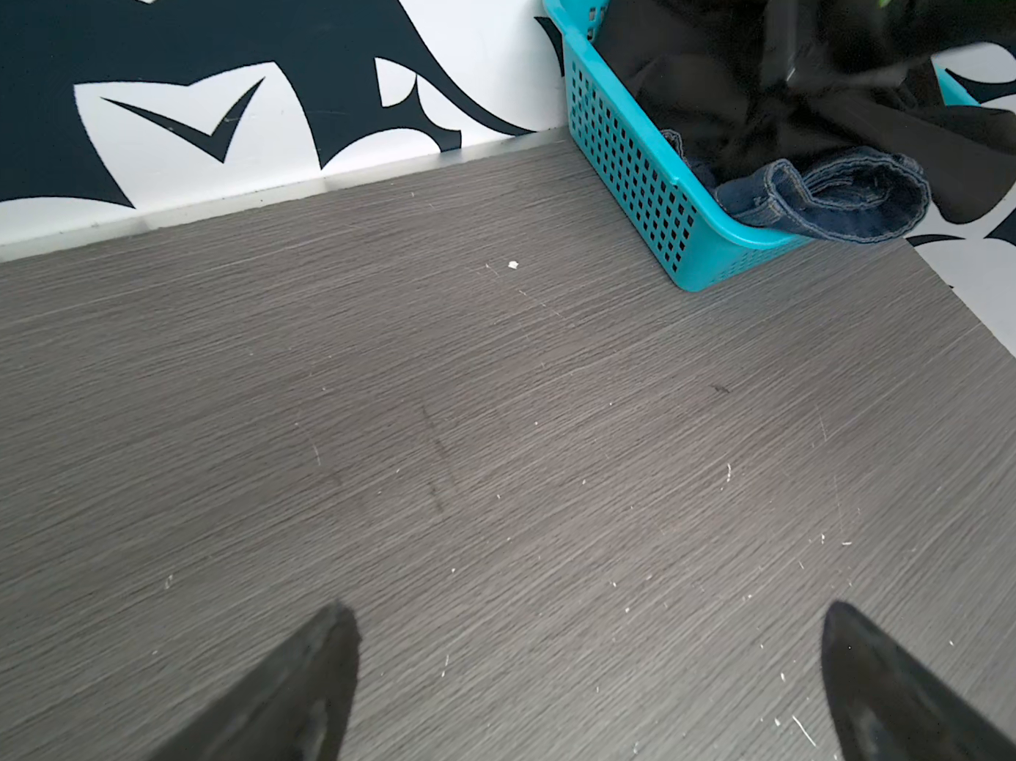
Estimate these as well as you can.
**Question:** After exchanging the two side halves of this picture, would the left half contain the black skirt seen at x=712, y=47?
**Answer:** yes

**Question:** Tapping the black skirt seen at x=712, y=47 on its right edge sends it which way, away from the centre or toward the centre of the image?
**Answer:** toward the centre

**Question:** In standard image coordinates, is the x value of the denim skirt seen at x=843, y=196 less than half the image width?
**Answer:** no

